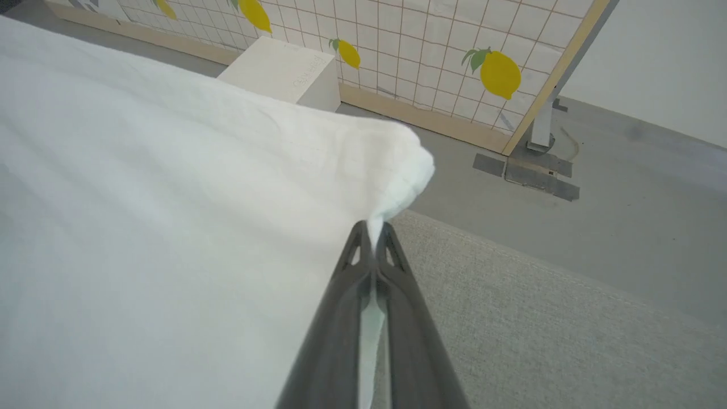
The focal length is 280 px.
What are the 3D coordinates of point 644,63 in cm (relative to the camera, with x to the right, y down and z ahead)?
(59.9, -29.8, 56.2)

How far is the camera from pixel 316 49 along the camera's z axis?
0.68 meters

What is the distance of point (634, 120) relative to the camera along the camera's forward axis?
67.0 centimetres

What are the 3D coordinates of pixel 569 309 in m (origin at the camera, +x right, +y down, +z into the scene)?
(0.148, 0.076, 0.195)

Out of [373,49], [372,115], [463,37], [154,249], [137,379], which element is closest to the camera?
[137,379]

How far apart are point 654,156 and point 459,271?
0.83 metres

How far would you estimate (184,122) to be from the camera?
0.20m

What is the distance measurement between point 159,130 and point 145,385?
0.17 m

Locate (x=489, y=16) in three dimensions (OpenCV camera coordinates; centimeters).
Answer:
(21.5, -31.6, 46.2)

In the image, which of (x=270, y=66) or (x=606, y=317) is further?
(x=270, y=66)

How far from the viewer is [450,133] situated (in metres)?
0.71

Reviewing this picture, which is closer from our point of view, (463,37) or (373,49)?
(463,37)

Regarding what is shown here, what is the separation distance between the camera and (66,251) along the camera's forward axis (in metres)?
0.19

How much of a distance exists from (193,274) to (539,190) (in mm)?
691

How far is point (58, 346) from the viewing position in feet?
0.53

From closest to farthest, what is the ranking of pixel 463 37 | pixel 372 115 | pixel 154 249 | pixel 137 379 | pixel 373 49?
pixel 137 379, pixel 154 249, pixel 463 37, pixel 373 49, pixel 372 115

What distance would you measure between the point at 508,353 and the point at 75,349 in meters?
0.27

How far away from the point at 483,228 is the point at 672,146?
1.897ft

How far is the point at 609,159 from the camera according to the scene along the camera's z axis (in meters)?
0.67

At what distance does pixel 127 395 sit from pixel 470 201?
0.62 metres

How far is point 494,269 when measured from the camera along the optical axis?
211 millimetres

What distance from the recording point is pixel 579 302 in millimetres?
199

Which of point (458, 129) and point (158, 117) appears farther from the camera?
point (458, 129)
